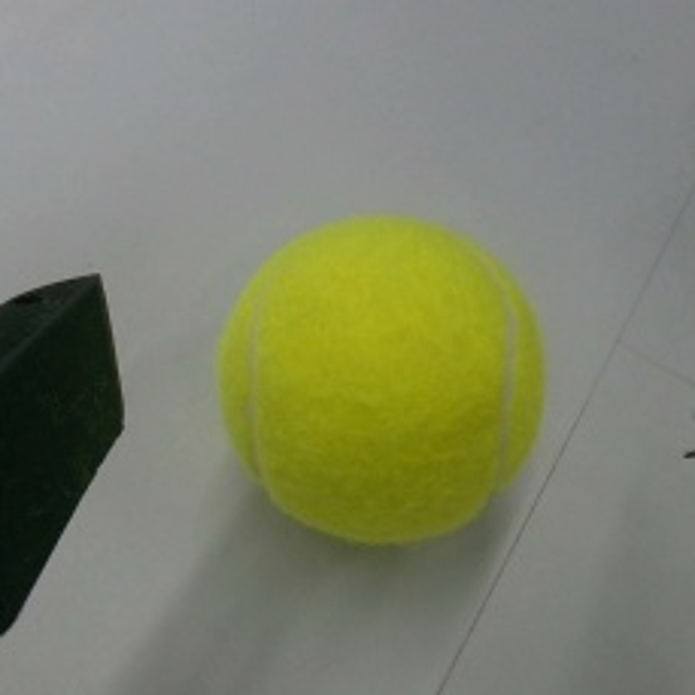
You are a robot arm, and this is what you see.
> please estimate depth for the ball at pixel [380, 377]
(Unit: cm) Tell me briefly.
Approximately 10.5 cm.
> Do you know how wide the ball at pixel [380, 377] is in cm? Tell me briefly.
6.0 cm or so.
